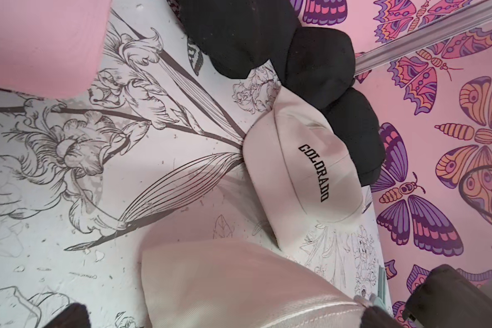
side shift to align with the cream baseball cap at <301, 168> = right by 4.2 inches
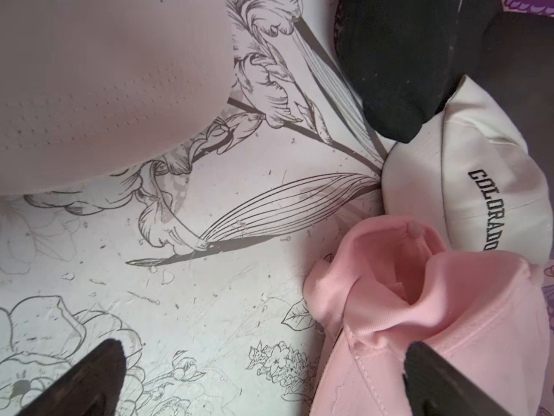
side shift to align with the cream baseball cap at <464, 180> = right by 7.9 inches
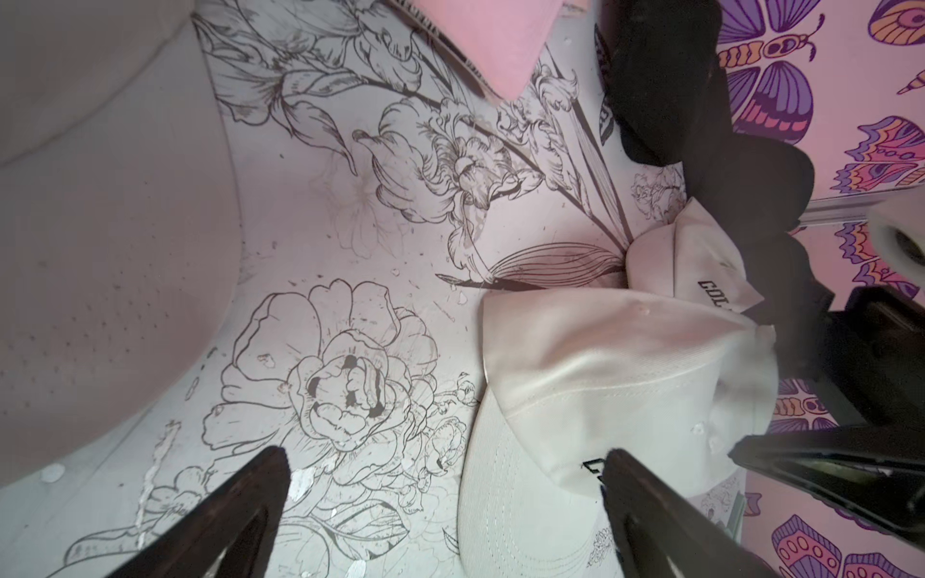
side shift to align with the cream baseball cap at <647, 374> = right by 4.0 inches
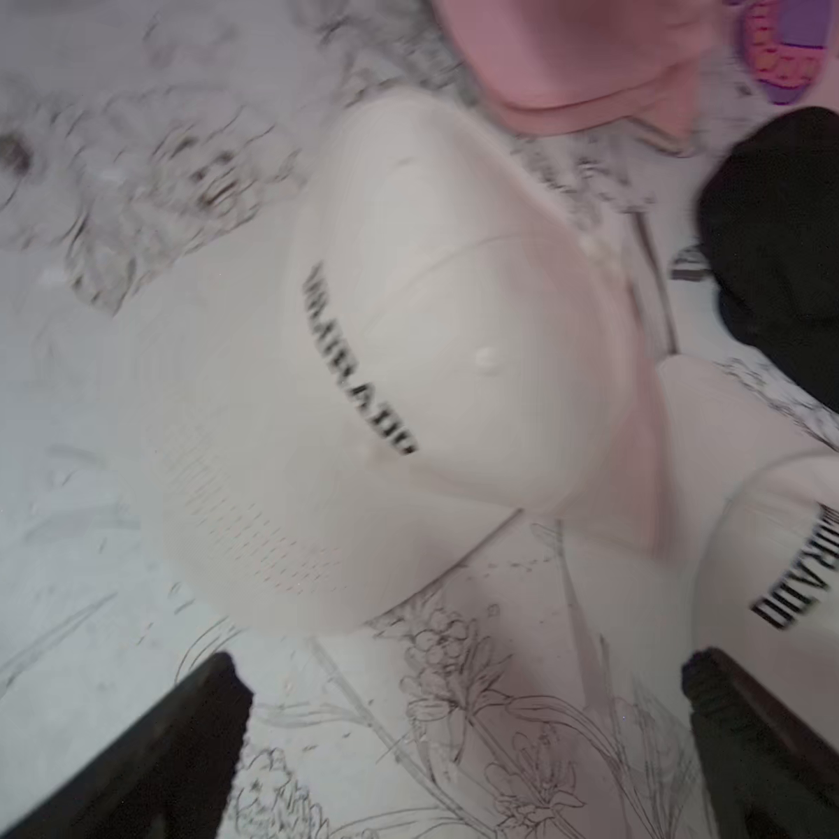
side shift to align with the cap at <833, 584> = right by 6.7 inches
